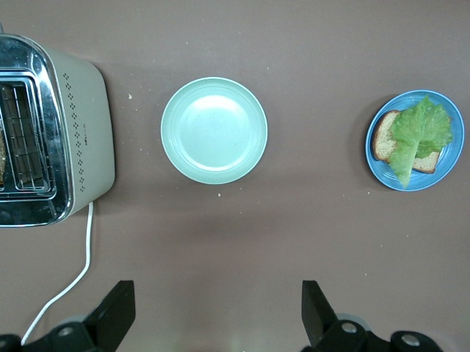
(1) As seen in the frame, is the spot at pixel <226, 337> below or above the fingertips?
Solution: Below.
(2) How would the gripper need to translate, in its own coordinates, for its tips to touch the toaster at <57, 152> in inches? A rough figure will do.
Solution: Left by 9 inches, up by 3 inches and forward by 8 inches.
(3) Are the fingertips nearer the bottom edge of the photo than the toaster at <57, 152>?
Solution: Yes.
